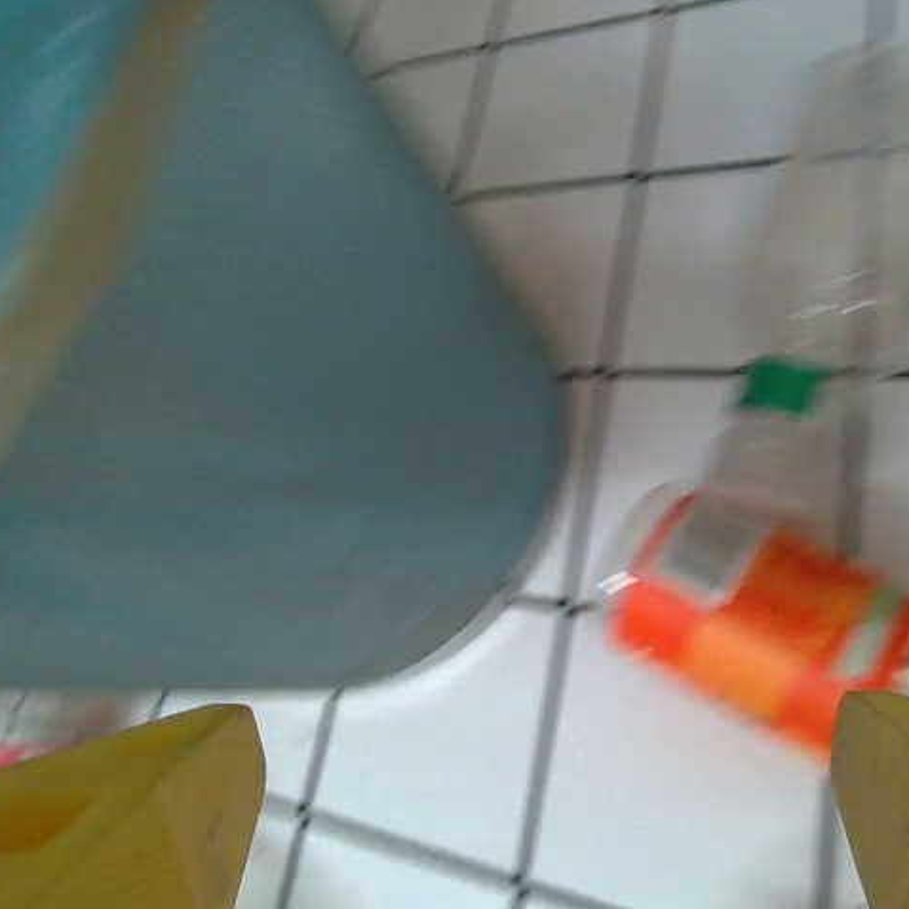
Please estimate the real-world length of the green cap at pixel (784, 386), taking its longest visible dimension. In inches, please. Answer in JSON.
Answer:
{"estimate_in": 1}
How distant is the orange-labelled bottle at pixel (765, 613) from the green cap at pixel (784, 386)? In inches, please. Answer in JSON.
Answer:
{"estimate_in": 3}
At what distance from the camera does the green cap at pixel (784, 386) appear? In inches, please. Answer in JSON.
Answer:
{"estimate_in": 10}
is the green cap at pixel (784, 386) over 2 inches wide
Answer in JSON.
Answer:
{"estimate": false}
